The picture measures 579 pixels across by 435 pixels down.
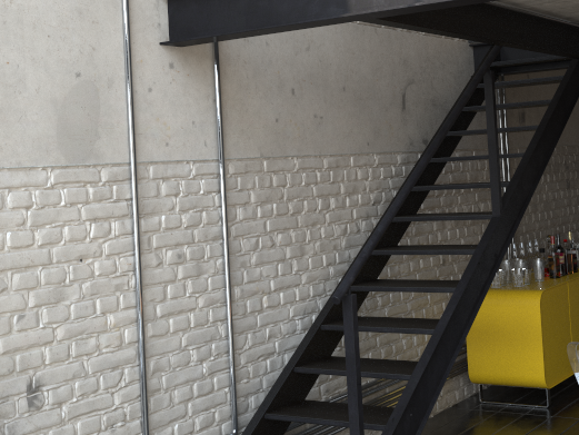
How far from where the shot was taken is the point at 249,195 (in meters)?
5.02

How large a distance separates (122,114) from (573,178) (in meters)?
5.51

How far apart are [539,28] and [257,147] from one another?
5.94 ft

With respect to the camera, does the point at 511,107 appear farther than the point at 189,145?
Yes

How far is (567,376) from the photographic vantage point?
21.9 ft

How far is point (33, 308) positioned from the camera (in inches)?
156

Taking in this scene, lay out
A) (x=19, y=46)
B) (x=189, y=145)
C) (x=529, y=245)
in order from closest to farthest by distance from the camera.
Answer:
(x=19, y=46) → (x=189, y=145) → (x=529, y=245)

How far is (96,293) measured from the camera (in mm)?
4213

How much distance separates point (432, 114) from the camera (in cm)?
658

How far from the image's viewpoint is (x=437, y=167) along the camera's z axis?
615 centimetres

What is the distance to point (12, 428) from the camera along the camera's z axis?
3.89m

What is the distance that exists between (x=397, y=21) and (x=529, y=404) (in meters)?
3.33

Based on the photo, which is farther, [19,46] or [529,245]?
[529,245]

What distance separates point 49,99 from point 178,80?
0.75 m

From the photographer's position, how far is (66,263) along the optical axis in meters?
4.10

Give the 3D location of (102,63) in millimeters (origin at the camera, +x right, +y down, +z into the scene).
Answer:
(-789, -653, 4233)

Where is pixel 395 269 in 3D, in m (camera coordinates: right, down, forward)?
(0.66, 0.32, 6.14)

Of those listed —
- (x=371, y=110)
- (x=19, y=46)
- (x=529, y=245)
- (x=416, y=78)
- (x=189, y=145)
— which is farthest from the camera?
(x=529, y=245)

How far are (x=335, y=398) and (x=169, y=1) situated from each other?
2368mm

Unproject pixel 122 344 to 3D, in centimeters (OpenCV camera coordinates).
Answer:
(-70, 53, 433)

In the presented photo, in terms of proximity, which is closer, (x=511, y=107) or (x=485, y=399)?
(x=511, y=107)

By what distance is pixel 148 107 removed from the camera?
4.45 meters

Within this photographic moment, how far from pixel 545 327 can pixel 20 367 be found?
3657 millimetres
